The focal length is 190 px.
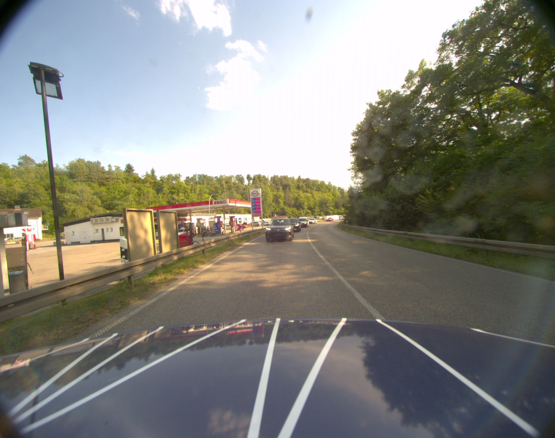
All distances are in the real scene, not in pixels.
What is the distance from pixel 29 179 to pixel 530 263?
12708 cm

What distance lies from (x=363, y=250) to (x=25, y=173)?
127 metres

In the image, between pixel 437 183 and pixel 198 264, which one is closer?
pixel 198 264

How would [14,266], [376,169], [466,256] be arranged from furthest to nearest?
[376,169] → [14,266] → [466,256]

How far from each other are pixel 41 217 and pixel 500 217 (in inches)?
3480

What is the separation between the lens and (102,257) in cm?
1505

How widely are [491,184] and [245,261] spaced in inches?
427

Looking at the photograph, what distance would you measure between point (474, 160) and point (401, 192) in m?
5.56

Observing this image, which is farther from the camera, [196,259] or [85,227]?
[85,227]

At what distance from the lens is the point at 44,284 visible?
7.92 meters

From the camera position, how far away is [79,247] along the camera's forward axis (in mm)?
27076

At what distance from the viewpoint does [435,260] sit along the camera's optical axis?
7.38 metres

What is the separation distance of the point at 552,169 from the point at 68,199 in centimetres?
9245

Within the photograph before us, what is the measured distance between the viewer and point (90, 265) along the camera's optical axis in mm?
12005

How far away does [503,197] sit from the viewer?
21.8 ft

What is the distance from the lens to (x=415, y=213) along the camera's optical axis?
45.4ft

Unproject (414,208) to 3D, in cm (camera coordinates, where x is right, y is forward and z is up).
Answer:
(971, 1396, 89)

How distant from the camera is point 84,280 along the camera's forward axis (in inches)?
325

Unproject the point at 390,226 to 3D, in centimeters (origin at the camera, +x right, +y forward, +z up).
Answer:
(840, 1467, -41)

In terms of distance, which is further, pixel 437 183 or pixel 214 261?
pixel 437 183

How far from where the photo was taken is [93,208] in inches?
2539

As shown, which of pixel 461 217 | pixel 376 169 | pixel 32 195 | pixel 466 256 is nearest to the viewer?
pixel 466 256

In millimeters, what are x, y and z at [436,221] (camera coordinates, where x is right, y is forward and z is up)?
(10182, 12570, -7)
